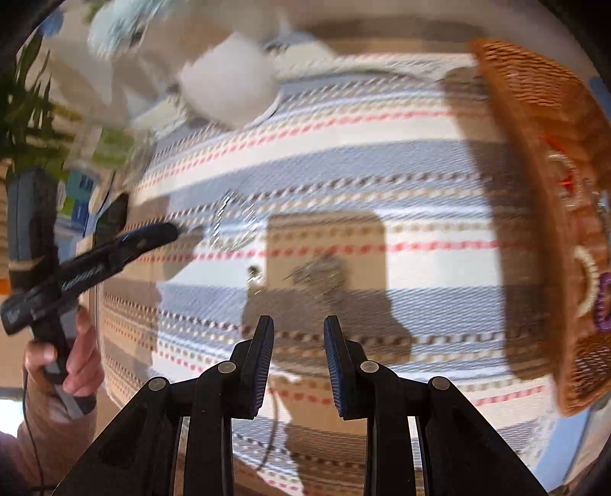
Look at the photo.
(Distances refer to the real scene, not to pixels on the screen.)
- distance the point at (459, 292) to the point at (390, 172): 109 millimetres
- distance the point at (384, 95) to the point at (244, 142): 161 millimetres
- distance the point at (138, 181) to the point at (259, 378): 423 millimetres
